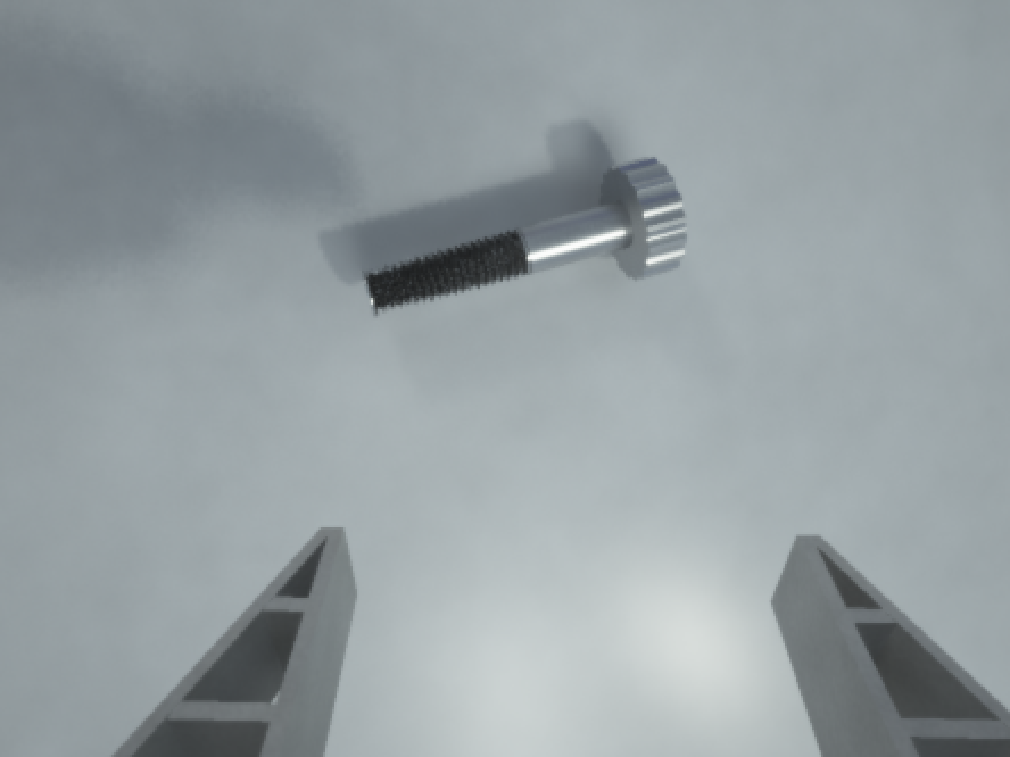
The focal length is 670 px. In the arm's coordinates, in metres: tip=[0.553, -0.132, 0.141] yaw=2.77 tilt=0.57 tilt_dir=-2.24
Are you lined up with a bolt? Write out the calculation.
Bolt: at (624, 226)
Where the gripper would land: (469, 433)
Offset right in the image ≈ 0.046 m
Offset up in the image ≈ 0.071 m
Image right, in the arm's axes = (cos(yaw), sin(yaw)) = (cos(2.77), sin(2.77)) = (-0.932, 0.363)
Image up, in the arm's axes = (-sin(yaw), cos(yaw)) = (-0.363, -0.932)
Move = offset right × image right + offset up × image up = 0.046 × (-0.932, 0.363) + 0.071 × (-0.363, -0.932) = (-0.069, -0.049) m
Target = tip + move = (0.553, -0.132) + (-0.069, -0.049) = (0.484, -0.181) m
Distance to move = √((-0.069)² + (-0.049)²) = 0.085 m
Lined up (within 0.02 m)? 0.085 ≥ 0.02, so no
